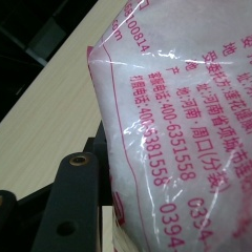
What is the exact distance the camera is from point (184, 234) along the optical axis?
0.064 meters

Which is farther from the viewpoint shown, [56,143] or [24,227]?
[56,143]

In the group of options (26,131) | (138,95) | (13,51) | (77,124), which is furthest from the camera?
(13,51)

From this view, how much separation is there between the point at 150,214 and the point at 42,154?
0.282 meters

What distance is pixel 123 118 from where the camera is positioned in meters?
0.088

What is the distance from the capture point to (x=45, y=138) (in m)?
0.340

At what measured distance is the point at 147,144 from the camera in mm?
80

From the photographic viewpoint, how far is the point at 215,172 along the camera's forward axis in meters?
0.068

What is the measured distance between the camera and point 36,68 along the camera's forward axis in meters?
1.564

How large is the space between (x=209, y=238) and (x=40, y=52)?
1.680 metres

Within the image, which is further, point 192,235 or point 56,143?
point 56,143

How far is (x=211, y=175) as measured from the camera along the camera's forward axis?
6.8 centimetres

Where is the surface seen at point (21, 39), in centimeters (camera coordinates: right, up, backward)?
(-64.9, 54.1, -145.8)

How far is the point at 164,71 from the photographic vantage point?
0.094 metres

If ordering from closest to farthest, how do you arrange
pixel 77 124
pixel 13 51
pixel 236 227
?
pixel 236 227, pixel 77 124, pixel 13 51

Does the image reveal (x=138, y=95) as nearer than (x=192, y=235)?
No

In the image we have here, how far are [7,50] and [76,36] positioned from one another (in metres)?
1.193

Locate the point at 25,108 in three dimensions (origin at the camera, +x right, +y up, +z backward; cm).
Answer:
(-18.6, 3.2, -43.5)

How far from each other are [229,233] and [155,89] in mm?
56

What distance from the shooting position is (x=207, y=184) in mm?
67

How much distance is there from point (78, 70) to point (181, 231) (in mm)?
351

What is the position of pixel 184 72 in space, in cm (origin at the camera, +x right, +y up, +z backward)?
(2.4, 2.2, -9.2)

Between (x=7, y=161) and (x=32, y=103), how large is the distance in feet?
0.366
